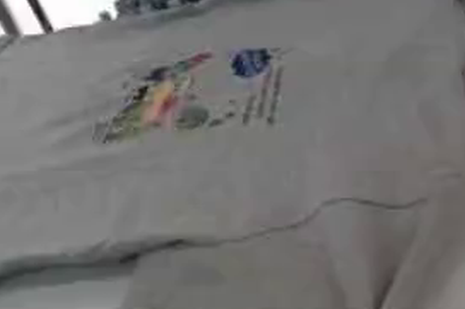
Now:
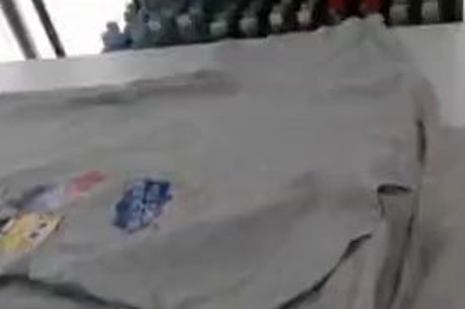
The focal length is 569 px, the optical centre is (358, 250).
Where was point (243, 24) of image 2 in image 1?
hidden
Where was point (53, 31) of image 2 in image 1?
[49, 24]
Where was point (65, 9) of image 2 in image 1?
[56, 6]
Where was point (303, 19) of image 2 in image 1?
out of view
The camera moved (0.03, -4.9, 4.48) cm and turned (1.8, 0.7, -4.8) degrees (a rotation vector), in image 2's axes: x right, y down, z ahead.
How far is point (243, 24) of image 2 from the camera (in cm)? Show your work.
In image 1: hidden, so can't triangulate
Depth by eye ~ 133.8 cm
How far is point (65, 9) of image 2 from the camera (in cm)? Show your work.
In image 1: (56, 6)
Lens distortion: small
With the camera's turn undone = (56, 6) rotated by (-1.8, -0.7, 4.8) degrees = (72, 1)
Disparity in y = 1 - 9 = -8 px, too small to triangulate
Depth by eye ~ 202.3 cm
